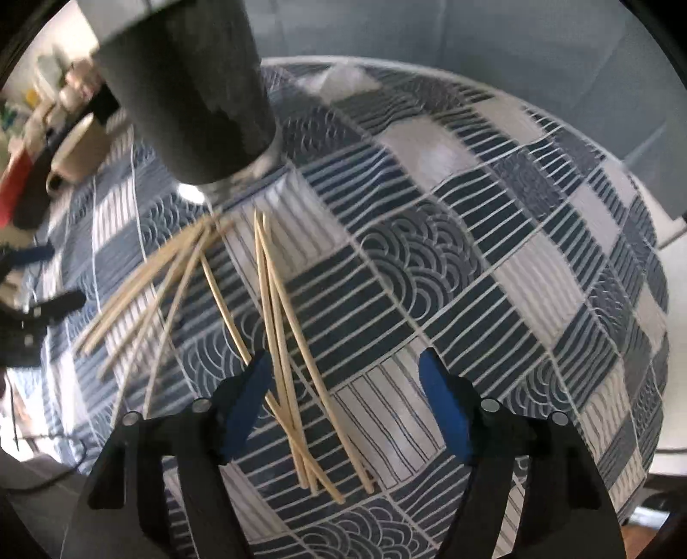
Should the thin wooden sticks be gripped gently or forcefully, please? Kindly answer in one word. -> Gently
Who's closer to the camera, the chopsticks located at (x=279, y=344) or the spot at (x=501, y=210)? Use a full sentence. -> Comparing how far the chopsticks located at (x=279, y=344) and the spot at (x=501, y=210) are from the camera, the nearer is the chopsticks located at (x=279, y=344).
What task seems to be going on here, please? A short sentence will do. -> The gripper seems to be picking up thin wooden sticks, perhaps to put them in the dark container.
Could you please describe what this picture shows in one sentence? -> A gripper with blue-tipped fingers is held over a table covered with a dark blue and white patterned cloth, on which several thin wooden sticks lie near a dark cylindrical container, with a mug and other items in the background.
